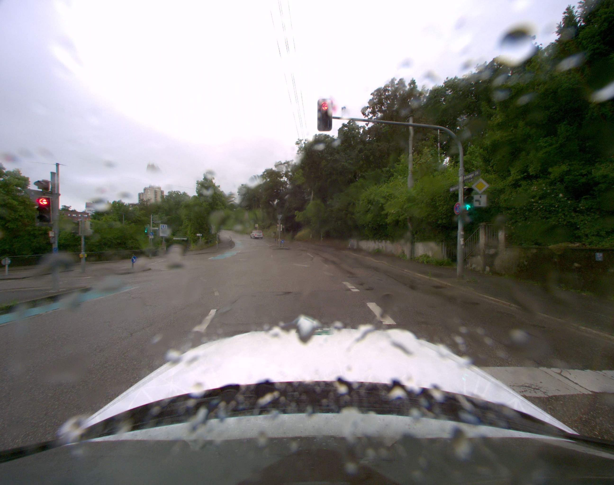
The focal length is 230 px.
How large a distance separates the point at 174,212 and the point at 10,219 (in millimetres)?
59886

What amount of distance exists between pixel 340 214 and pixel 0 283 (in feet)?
80.0

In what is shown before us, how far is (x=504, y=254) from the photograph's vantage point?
846 cm

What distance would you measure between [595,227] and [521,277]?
7.90 ft

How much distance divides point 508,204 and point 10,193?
119 ft

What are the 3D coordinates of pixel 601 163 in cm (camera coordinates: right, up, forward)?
(786, 209, 622)

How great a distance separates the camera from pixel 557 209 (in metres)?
6.76

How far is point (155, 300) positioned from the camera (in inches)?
248

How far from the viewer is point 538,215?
7236mm

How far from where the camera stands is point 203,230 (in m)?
33.7

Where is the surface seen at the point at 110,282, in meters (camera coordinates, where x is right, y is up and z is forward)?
(-8.63, -1.77, 9.88)

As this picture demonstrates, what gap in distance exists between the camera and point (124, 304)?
6.08m

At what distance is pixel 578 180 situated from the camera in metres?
6.35

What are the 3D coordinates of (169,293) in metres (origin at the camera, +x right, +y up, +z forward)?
(-4.41, -1.60, 7.14)

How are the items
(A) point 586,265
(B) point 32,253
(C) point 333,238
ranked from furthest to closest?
(C) point 333,238
(B) point 32,253
(A) point 586,265

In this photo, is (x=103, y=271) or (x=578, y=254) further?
(x=103, y=271)

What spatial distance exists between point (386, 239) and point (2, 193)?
1306 inches

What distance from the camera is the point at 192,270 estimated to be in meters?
12.7

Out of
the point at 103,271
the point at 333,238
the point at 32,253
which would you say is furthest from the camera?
the point at 333,238

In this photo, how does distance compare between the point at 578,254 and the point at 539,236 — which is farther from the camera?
the point at 539,236

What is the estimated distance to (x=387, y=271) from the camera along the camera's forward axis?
11169mm

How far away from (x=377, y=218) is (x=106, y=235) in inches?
1035
